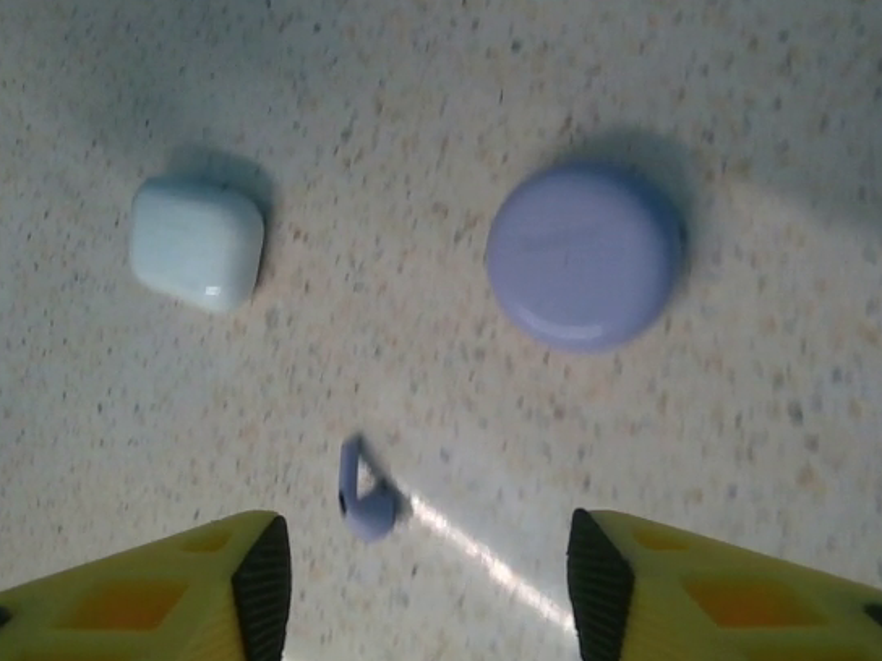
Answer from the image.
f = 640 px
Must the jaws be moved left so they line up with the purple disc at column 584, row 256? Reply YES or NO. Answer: NO
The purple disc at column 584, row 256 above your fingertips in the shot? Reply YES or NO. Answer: YES
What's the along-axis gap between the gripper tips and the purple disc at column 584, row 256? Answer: About 3.0in
